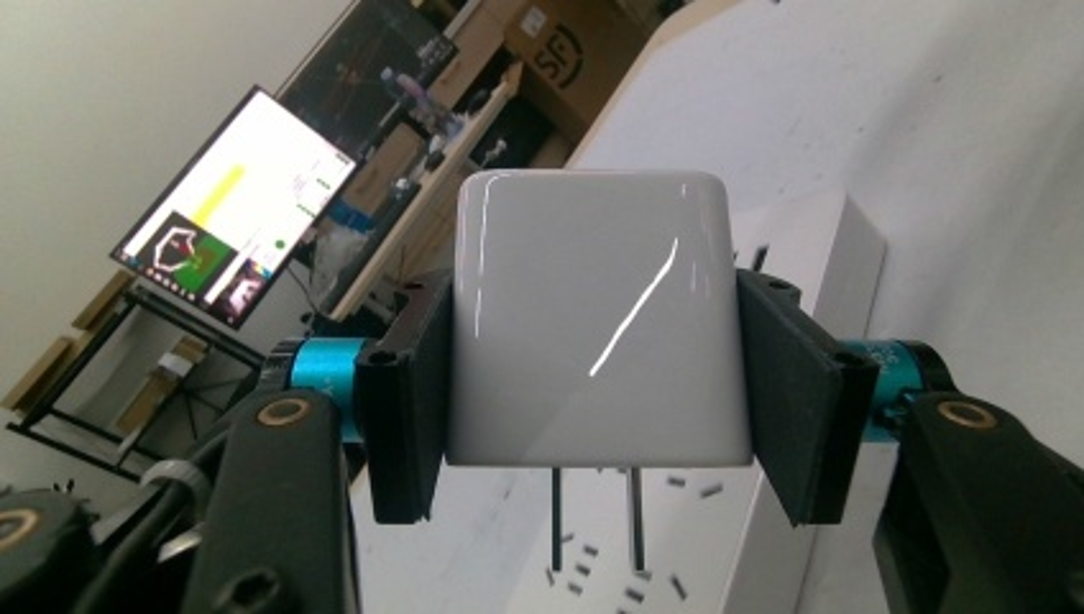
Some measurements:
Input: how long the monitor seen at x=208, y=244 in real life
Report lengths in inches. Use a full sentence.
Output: The real-world length of the monitor seen at x=208, y=244 comes to approximately 23.5 inches.
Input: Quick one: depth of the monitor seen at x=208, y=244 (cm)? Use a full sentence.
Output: The monitor seen at x=208, y=244 lies at roughly 152.4 centimeters from the camera.
